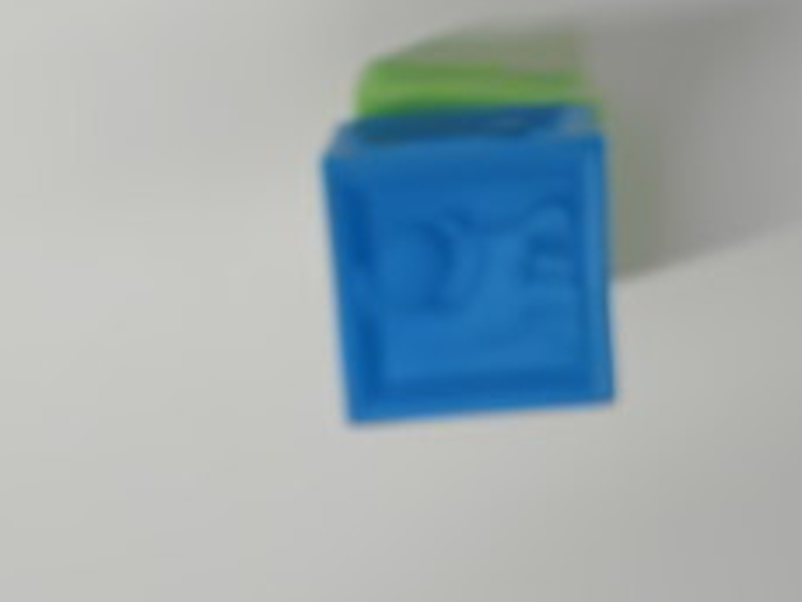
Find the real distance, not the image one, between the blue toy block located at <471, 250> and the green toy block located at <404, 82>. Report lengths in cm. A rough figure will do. Roughly 8 cm.
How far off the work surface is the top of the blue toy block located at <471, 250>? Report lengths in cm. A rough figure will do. Roughly 11 cm.
